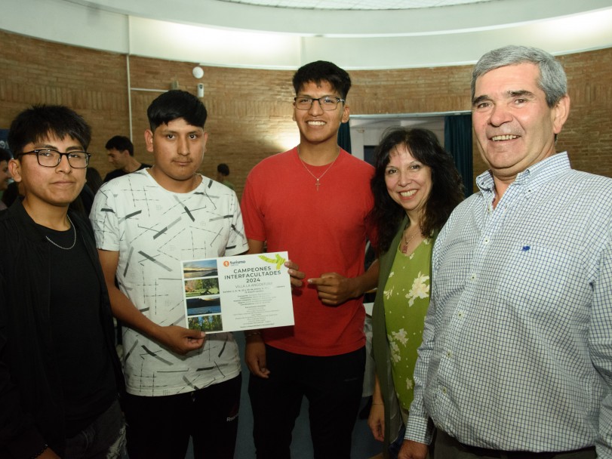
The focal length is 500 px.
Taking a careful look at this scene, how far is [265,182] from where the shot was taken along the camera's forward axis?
2.65 metres

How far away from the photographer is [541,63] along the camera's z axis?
5.21 ft

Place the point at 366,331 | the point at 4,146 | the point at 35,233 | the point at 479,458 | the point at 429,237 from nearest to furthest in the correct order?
the point at 479,458 < the point at 35,233 < the point at 429,237 < the point at 366,331 < the point at 4,146

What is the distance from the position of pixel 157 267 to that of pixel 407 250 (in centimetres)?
117

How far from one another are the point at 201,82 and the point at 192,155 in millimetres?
9158

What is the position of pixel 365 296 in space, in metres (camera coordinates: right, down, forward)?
(0.68, 0.76, 5.76)

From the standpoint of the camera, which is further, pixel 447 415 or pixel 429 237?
pixel 429 237

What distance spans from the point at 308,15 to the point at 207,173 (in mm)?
4098

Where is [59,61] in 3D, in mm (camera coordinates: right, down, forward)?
(-4262, -2909, 8736)

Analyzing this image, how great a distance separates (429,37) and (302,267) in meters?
10.8

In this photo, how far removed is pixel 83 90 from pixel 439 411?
9.20 meters

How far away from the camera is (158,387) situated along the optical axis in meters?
2.17

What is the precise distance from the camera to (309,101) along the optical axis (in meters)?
2.63

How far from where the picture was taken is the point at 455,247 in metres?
1.78

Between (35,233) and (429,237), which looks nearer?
(35,233)

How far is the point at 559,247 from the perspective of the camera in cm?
141

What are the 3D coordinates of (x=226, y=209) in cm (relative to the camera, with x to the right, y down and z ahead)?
(-38, -9, 239)

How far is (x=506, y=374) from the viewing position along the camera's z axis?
4.83ft

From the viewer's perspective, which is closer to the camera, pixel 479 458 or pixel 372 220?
pixel 479 458

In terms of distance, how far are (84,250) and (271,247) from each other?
0.93 meters

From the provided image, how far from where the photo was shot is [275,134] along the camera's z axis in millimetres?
11705

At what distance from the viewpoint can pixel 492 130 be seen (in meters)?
1.64

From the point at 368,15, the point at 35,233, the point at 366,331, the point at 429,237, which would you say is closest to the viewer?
the point at 35,233
